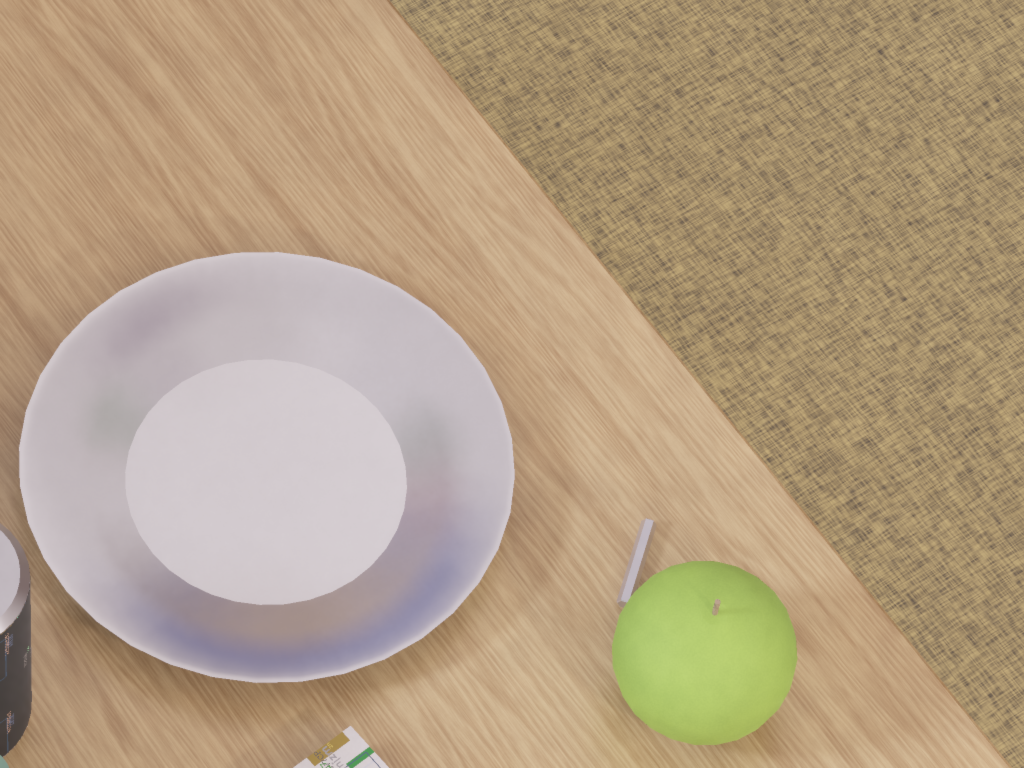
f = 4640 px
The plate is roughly 22 cm across.
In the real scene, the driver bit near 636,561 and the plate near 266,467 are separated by 17 cm, point to point.
